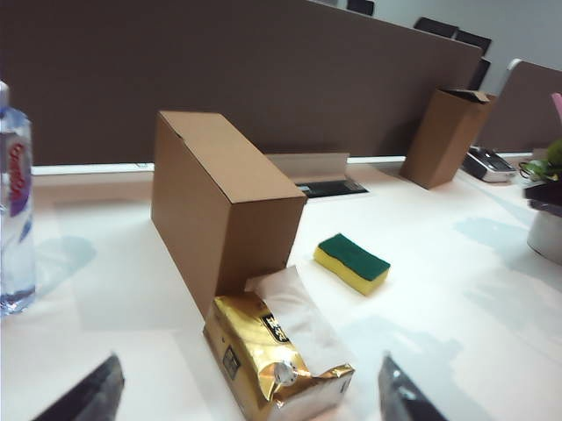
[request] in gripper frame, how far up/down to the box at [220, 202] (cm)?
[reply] The up/down offset of the box at [220, 202] from the tool axis, in the gripper frame, is 10.4 centimetres down.
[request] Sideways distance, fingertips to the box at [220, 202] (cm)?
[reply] For the fingers to line up with the box, the hand should shift 6.1 centimetres to the left.
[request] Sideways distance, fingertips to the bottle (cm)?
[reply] For the fingers to line up with the bottle, the hand should shift 23.3 centimetres to the left.
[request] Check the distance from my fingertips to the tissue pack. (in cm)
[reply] From the fingertips, the distance to the tissue pack comes to 29.4 centimetres.
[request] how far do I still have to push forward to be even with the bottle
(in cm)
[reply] The approach depth from the fingertips to the bottle is about 24.6 centimetres.
